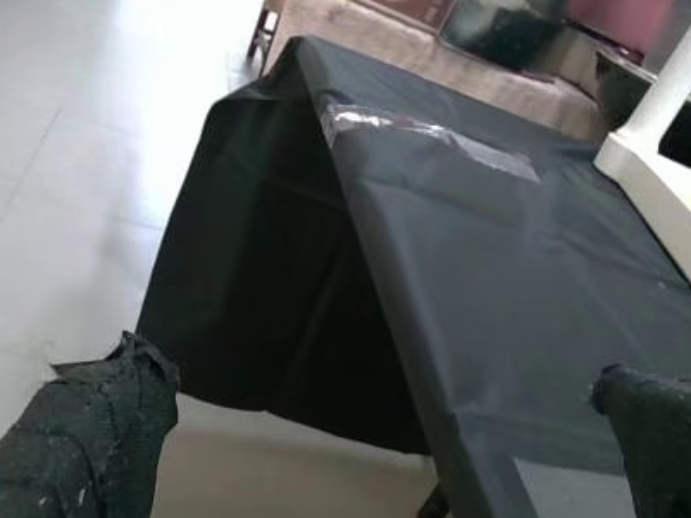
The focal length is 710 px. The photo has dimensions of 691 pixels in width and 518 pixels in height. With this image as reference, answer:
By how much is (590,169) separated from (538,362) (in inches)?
16.81

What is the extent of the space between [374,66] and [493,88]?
470 mm

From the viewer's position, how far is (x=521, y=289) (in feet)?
1.228

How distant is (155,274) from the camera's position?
905mm

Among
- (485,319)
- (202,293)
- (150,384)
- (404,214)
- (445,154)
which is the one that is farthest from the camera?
(202,293)

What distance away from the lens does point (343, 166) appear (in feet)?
1.517

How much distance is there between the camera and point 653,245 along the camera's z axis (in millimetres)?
557

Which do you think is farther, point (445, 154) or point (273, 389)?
point (273, 389)

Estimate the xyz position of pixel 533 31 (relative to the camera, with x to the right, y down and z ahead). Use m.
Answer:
(0.302, -0.364, 1.138)

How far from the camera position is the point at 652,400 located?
0.088 metres

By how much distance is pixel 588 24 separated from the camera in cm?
120.8

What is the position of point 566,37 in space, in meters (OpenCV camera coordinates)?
(0.375, -0.376, 1.201)

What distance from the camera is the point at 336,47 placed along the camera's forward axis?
2.374 ft

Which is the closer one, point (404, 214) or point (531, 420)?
point (531, 420)

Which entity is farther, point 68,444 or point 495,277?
point 495,277

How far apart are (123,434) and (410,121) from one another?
50.3cm

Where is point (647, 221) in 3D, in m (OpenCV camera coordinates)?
(0.264, -0.032, 0.609)

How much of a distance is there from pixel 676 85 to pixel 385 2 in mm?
528

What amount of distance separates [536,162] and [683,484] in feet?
1.852

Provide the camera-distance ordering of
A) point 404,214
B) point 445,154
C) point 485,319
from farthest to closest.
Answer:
point 445,154
point 404,214
point 485,319

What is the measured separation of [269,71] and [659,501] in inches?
28.30

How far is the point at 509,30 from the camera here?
3.616 feet

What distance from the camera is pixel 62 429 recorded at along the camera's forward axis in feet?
0.238
